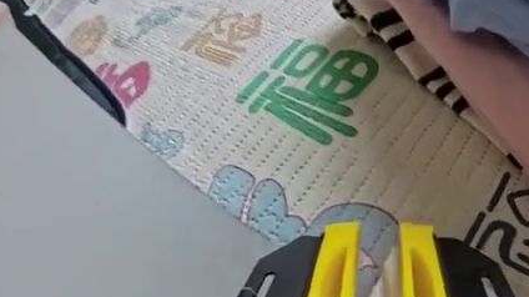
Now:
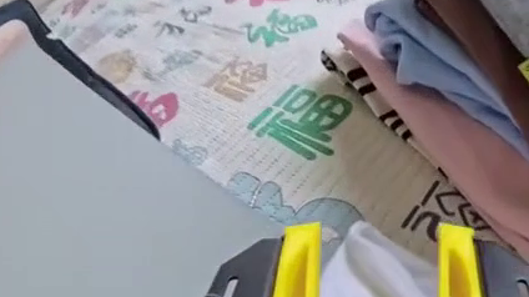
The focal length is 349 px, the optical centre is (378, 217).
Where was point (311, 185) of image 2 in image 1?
[327, 182]
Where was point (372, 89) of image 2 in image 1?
[408, 40]
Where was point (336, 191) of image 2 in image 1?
[364, 191]
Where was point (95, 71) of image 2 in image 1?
[65, 46]
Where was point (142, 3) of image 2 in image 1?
out of view
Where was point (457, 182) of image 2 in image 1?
out of view
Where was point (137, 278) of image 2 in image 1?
out of view
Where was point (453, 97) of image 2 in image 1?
out of view
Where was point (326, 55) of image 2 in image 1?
out of view
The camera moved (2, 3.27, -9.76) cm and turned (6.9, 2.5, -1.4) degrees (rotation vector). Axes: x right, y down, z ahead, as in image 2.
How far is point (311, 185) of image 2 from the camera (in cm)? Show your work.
In image 1: (327, 182)
Lens distortion: small
With the camera's turn undone = (327, 182) rotated by (-6.9, -2.5, 1.4) degrees = (312, 223)
Parallax in y = 223 - 185 = 38 px
Pixels from centre = 223 - 217 = 6 px
Depth = (focal length × move down - pixels from centre × move ahead) / parallax = (349 × 3.27 - 6 × (-9.76)) / 38 = (1141.23 - (-58.56)) / 38 = 1199.79 / 38 = 31.6 cm
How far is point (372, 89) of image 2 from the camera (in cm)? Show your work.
In image 1: (408, 40)
Lens distortion: too large to triangulate
Depth by eye ≈ 35.2 cm
